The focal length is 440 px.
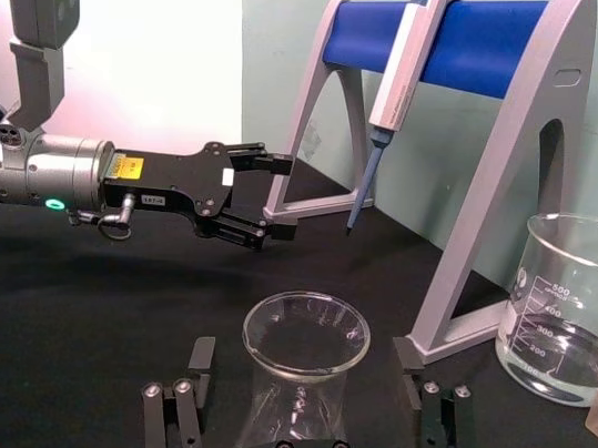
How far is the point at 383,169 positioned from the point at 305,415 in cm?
50.1

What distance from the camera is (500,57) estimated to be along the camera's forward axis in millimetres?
313

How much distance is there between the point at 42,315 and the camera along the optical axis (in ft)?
1.195

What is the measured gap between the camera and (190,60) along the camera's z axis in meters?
0.959

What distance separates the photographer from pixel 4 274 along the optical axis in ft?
1.364

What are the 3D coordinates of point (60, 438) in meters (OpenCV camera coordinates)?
(-0.146, 0.132, 0.264)

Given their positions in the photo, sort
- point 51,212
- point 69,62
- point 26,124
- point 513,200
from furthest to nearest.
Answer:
point 69,62 > point 51,212 > point 513,200 > point 26,124

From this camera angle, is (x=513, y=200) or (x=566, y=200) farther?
(x=513, y=200)

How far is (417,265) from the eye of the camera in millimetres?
491

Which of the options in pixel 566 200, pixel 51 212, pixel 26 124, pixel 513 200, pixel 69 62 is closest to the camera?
pixel 26 124

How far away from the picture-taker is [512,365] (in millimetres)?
340

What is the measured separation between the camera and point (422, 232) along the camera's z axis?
561mm

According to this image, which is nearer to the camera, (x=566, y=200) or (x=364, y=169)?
(x=566, y=200)

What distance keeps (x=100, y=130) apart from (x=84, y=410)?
80.7 cm

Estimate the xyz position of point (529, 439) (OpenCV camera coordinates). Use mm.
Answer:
(152, 142, 295)

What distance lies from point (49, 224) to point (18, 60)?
1.047ft

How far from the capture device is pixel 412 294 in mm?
437

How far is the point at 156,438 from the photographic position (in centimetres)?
12.3

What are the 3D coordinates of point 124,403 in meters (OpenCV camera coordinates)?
(-0.117, 0.121, 0.292)

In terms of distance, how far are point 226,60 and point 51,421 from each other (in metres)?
0.874

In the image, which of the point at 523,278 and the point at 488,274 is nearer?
the point at 523,278

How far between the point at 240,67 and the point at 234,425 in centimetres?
88.3

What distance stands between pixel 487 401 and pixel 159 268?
315 millimetres
